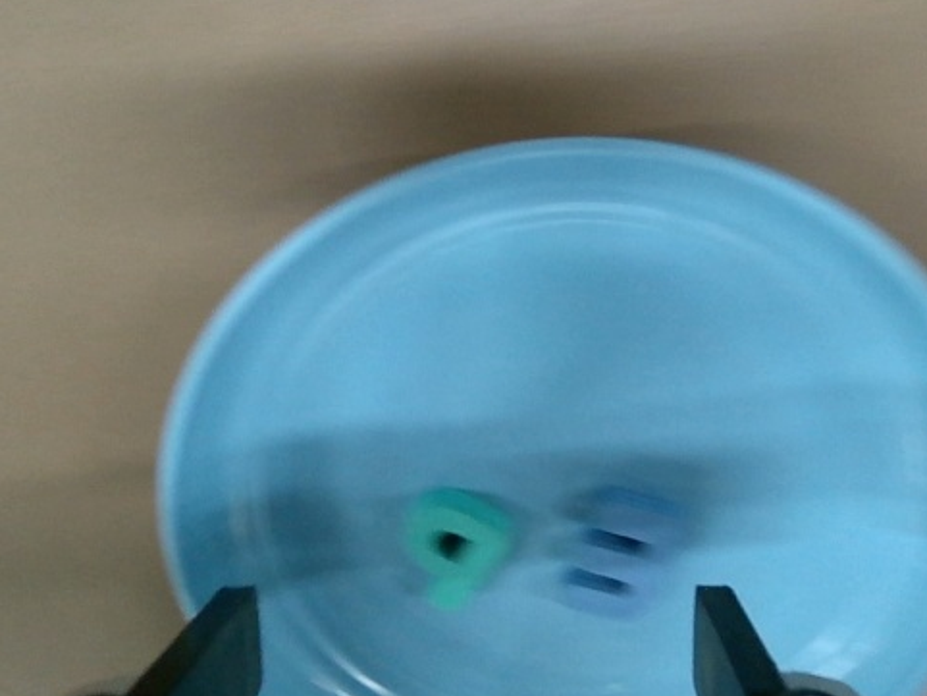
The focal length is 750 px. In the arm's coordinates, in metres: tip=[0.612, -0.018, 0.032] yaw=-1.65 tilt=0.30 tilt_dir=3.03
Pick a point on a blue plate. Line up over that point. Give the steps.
Blue plate: pixel (530, 326)
Where the gripper would land: (486, 527)
Error right in the picture ≈ 0.013 m
Error up in the picture ≈ 0.051 m
Picture right, in the arm's axes = (cos(yaw), sin(yaw)) = (cos(-1.65), sin(-1.65)) = (-0.079, -0.997)
Picture up, in the arm's axes = (-sin(yaw), cos(yaw)) = (0.997, -0.079)
Move = error right · picture right + error up · picture up = 0.013 · (-0.079, -0.997) + 0.051 · (0.997, -0.079) = (0.050, -0.017) m
Target = tip + move = (0.612, -0.018) + (0.050, -0.017) = (0.662, -0.035) m
Distance to move = √(0.050² + (-0.017)²) = 0.053 m
Lined up to begin with (within 0.02 m)? 0.053 ≥ 0.02, so no
